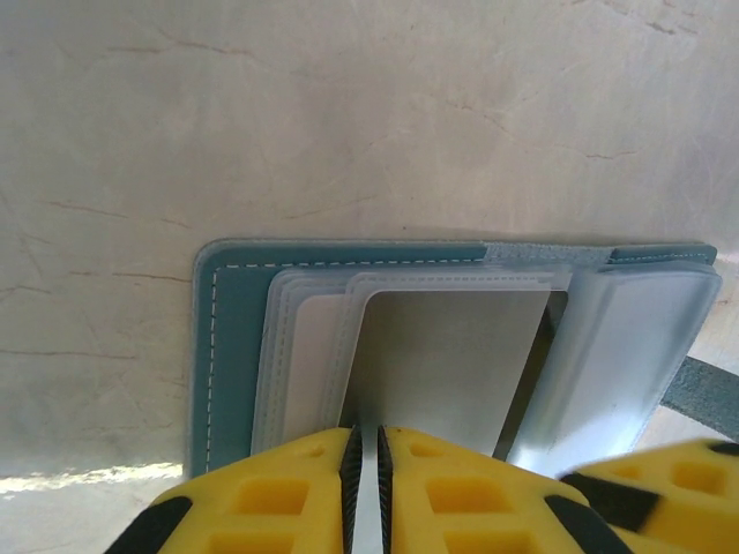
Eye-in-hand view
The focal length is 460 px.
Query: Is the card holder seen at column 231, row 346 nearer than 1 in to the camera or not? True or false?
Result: false
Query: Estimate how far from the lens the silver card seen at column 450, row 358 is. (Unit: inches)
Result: 3.9
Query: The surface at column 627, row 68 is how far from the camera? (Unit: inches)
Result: 3.7
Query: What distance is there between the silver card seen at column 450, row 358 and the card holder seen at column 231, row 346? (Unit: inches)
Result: 1.8
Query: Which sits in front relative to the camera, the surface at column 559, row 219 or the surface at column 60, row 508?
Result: surface at column 60, row 508
